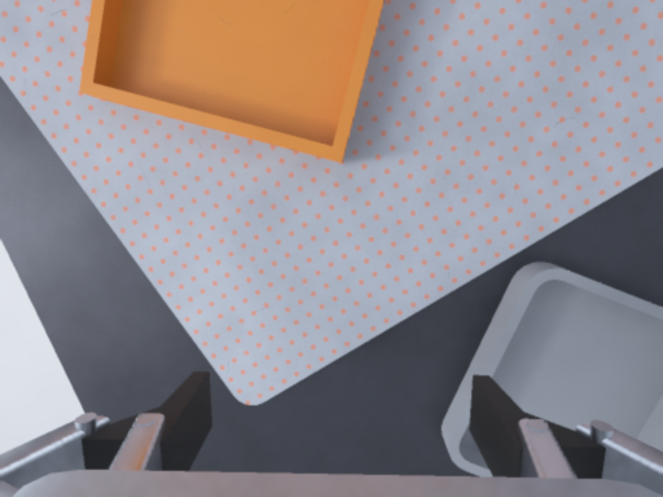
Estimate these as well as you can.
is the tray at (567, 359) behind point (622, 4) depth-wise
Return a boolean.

true

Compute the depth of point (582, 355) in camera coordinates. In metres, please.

0.203 metres

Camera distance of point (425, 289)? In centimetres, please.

20.2 centimetres

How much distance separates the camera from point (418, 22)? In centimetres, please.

18.1 centimetres

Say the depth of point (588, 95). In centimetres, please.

18.3 centimetres

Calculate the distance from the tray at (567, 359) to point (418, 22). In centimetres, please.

18.1 centimetres

